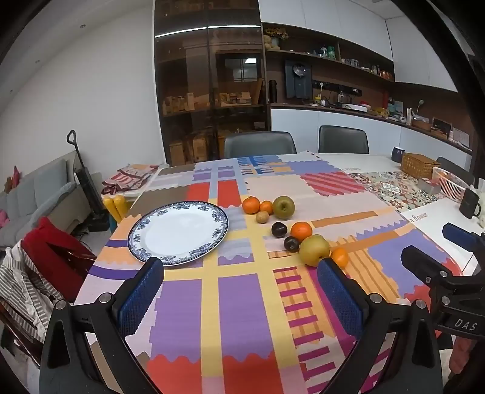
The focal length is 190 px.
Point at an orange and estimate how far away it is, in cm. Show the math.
Pixel: (302, 230)
Edges: (296, 238), (307, 222)
Size in pixels = √((307 - 296)² + (238 - 222)²) = 19 px
Real size ≈ 3.4 cm
Depth = focal length · real size / size in pixels = 190 · 3.4 / 19 = 34.0 cm
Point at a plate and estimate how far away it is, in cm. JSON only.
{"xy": [177, 233], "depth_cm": 37.1}
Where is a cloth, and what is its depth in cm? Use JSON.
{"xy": [132, 177], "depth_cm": 138.0}
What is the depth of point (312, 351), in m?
0.158
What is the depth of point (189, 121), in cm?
136.2
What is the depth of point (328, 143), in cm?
101.1
